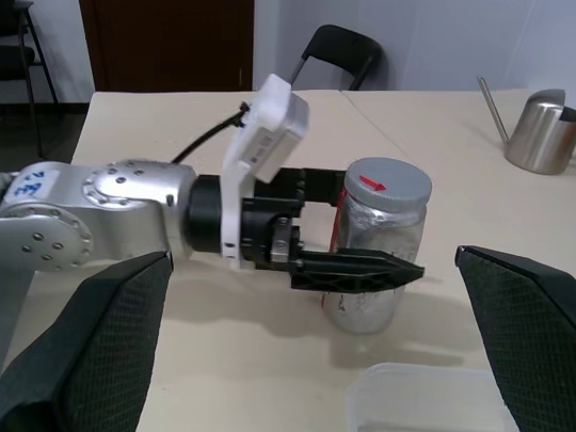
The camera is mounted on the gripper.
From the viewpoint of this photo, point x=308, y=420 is 240 mm away.
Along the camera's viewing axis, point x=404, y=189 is 243 mm out.
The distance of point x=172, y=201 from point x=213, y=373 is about 111 mm.
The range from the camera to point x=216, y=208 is 249 mm.
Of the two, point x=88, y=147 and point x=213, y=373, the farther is point x=88, y=147.
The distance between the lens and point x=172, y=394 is 247 mm.
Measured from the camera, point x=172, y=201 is 243 mm away.
